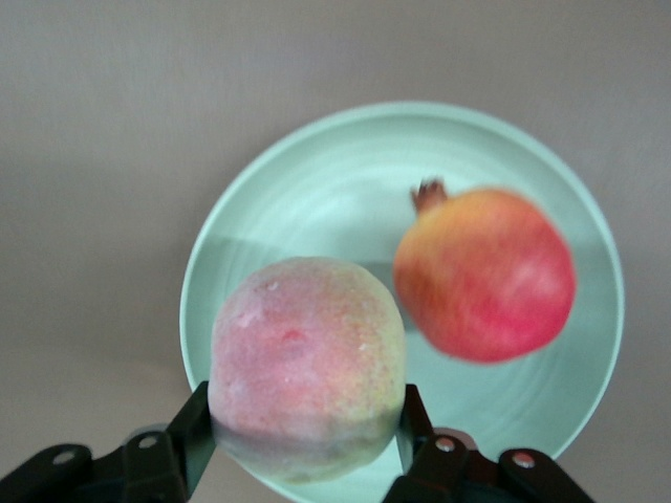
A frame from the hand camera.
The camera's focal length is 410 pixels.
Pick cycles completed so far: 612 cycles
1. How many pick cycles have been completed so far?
612 pick cycles have been completed so far.
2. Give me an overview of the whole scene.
A round, pale green plate sits on a plain greyish surface. A red and orange pomegranate lies on it, and a pale pink and yellowish peach is in front, between the two black fingers of a gripper. The image is slightly blurry.
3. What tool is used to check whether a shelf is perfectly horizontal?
A spirit level
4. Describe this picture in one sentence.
A black gripper is at a peach-like fruit over a pale green plate that also holds a red pomegranate.
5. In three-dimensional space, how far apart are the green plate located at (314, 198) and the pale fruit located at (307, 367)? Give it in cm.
~11.2 centimeters
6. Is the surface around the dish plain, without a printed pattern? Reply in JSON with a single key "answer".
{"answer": "yes"}
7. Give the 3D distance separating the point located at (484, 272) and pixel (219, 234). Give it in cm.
~12.4 centimeters
